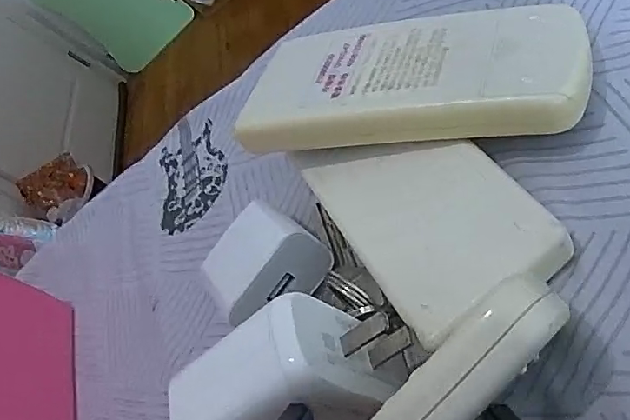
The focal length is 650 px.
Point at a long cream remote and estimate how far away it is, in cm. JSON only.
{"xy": [447, 395], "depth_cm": 13.4}
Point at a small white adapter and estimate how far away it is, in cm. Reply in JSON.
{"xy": [260, 256], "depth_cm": 23.6}
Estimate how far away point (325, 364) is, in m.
0.169
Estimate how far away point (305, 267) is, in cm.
23.7
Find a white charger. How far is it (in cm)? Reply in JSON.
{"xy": [264, 377], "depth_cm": 16.4}
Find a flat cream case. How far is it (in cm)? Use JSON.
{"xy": [447, 230], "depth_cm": 20.3}
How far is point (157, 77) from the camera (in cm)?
221.2
